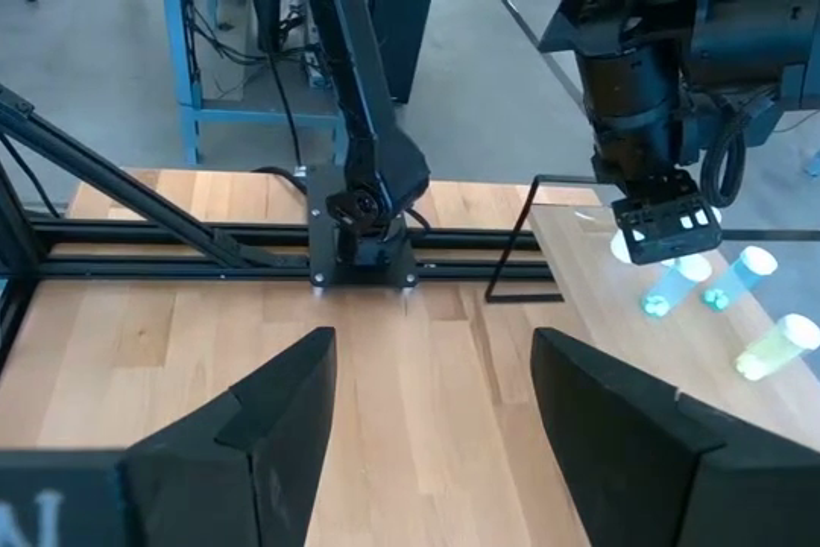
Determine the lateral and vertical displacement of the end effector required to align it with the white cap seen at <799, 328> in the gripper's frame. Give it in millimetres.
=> It's 304 mm to the right and 113 mm down.
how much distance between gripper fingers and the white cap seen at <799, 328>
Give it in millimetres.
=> It's 395 mm.
